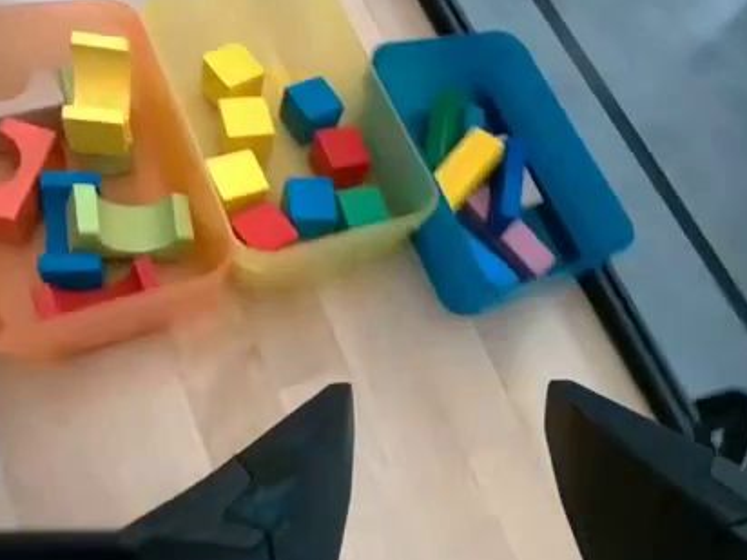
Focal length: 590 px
**Can you tell how far the orange bin at pixel x=84, y=328 is from the camera, in millimeters?**
288 mm.

**The orange bin at pixel x=84, y=328, left or right of the fingertips, and how much, in millimeters?**
Left by 161 mm.

**How far laterally do the gripper fingers have to travel to be aligned with the yellow bin at pixel x=338, y=247, in millimeters?**
Left by 40 mm.

**Would the gripper still be short of the yellow bin at pixel x=338, y=247 after advancing 500 mm in the direction it points? Write 1 for yes and 0 for no.**
0

